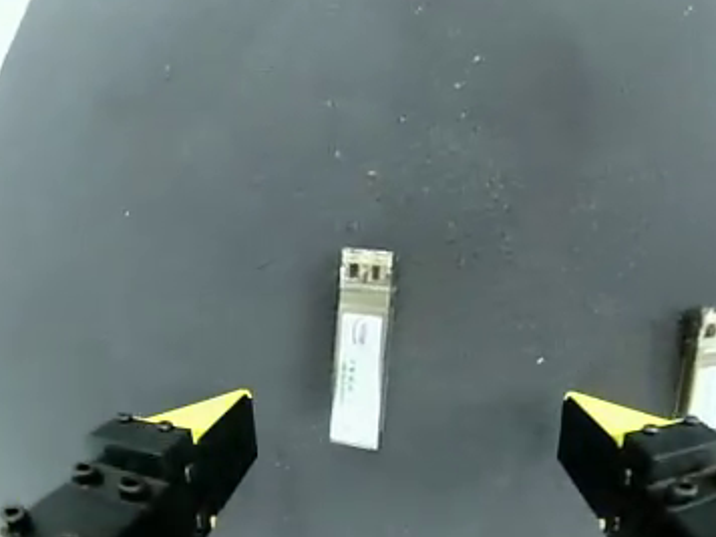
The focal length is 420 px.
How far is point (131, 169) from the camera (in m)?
0.136
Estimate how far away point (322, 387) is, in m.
0.118
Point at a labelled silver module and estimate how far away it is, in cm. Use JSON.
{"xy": [367, 276], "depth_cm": 11.2}
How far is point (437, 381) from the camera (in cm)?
11.5
